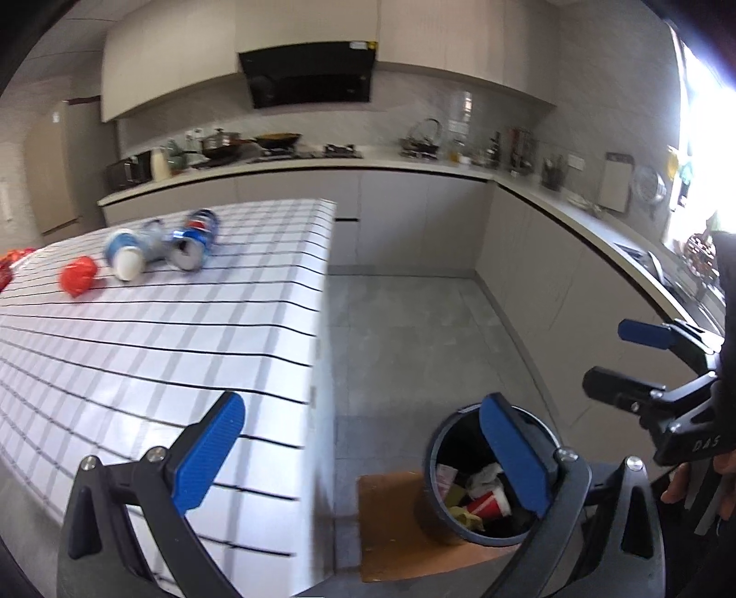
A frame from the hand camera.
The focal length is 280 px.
what depth is the black trash bin at
Give it in millimeters. A rough figure will do. Number only. Not visible? Then just say "N/A". -> 304
How much distance separates the camera from the spot at (295, 415) (millimeters)? A rough figure will do. Number only. -> 192
How far back from the lens is the blue-white cup (millimeters)? A rough figure will do. Number only. Not visible? Then just say "N/A". -> 291
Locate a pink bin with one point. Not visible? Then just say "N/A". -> N/A
Where in the image do you see a blue Pepsi can, and how far from the camera (in millimeters)? Not visible? Then just say "N/A". -> (196, 239), 300 mm
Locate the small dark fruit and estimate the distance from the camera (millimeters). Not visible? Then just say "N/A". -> N/A
Do you see a brown board anywhere? Yes or no? -> Yes
i need the depth for the spot at (365, 301)
Give it in millimeters. A rough figure will do. Number only. -> 1691
